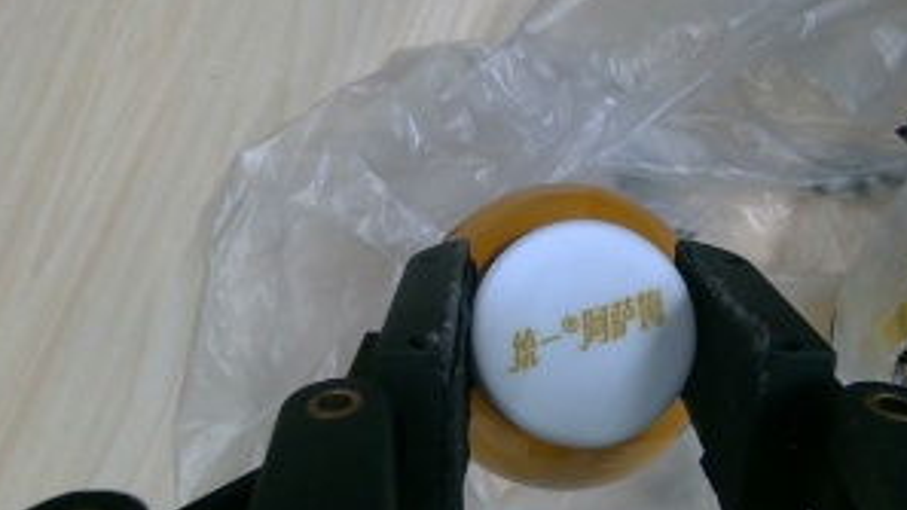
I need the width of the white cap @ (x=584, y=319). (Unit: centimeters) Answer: Width-wise, the white cap @ (x=584, y=319) comes in at 3.0 cm.
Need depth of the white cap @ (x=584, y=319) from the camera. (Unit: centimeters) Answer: Looking through the camera, the white cap @ (x=584, y=319) is about 9.1 cm away.
